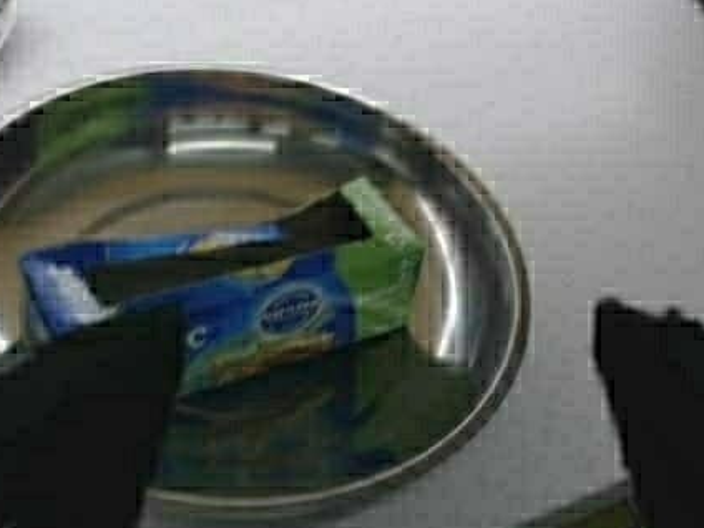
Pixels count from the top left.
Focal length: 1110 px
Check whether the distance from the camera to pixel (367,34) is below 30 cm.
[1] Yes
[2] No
[2] No
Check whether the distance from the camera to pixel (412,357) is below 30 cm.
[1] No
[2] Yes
[1] No
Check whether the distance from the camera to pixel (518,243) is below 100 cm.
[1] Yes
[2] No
[1] Yes
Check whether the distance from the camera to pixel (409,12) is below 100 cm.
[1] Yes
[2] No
[1] Yes
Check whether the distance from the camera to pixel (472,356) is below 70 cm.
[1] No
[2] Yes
[2] Yes
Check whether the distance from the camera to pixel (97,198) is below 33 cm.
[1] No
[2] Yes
[1] No
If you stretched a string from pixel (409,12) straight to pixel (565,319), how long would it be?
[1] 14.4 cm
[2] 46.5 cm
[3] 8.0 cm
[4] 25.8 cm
[4] 25.8 cm
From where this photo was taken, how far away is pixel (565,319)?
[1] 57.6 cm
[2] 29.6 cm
[1] 57.6 cm
